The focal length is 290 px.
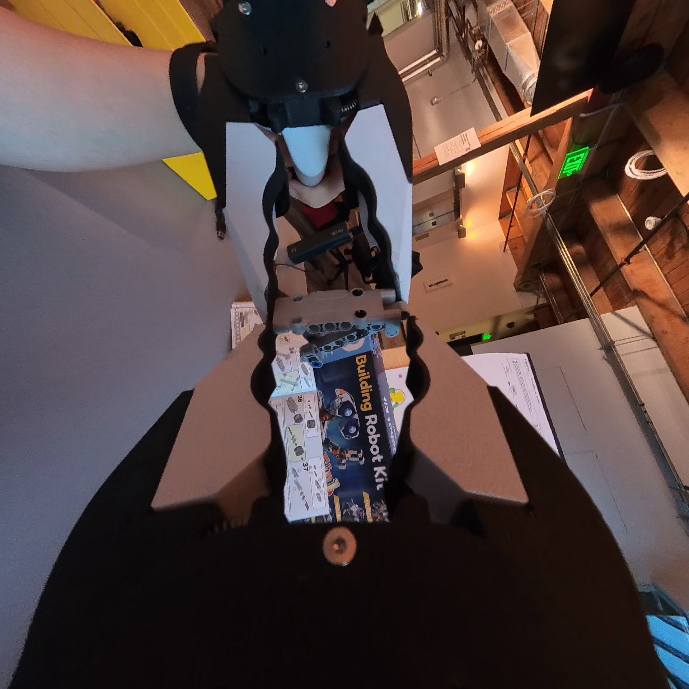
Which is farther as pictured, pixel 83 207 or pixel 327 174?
pixel 83 207

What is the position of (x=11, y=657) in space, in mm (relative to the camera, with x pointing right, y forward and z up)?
(-234, 203, -220)

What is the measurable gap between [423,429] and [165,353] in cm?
39.2

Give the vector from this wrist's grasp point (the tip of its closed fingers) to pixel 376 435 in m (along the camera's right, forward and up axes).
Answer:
(0.049, 0.271, -0.147)

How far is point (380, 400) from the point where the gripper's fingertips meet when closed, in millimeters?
306

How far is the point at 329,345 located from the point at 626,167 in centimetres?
400.4

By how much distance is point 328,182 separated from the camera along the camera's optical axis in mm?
201

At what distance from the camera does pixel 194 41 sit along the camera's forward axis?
477 millimetres

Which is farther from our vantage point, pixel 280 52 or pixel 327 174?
pixel 327 174

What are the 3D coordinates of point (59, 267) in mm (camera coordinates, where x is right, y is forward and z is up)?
(-288, 292, 77)

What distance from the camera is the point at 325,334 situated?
161 millimetres

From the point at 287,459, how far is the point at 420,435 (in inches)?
16.12

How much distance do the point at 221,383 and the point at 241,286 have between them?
517 millimetres

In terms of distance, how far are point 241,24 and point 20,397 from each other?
12.39 inches

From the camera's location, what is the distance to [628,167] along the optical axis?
2678 millimetres

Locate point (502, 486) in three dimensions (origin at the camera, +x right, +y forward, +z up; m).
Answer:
(0.035, 0.063, -0.031)

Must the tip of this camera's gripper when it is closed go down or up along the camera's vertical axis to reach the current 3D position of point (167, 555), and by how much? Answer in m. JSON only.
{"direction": "down", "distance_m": 0.051}

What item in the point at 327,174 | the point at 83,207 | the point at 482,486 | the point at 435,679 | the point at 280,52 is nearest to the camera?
the point at 435,679

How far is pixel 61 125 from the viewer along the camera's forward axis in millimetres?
196

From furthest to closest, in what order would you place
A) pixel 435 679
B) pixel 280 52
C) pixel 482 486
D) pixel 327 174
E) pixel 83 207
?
pixel 83 207 → pixel 327 174 → pixel 280 52 → pixel 482 486 → pixel 435 679

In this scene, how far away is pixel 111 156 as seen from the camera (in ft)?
0.725

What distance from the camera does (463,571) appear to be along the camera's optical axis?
0.154ft

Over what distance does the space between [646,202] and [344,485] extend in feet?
15.445

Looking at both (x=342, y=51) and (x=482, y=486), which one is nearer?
(x=482, y=486)

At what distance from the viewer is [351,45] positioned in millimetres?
139

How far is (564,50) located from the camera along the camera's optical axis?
2354mm

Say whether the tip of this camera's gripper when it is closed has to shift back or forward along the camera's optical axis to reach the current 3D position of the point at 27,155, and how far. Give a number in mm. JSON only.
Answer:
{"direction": "forward", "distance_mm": 52}
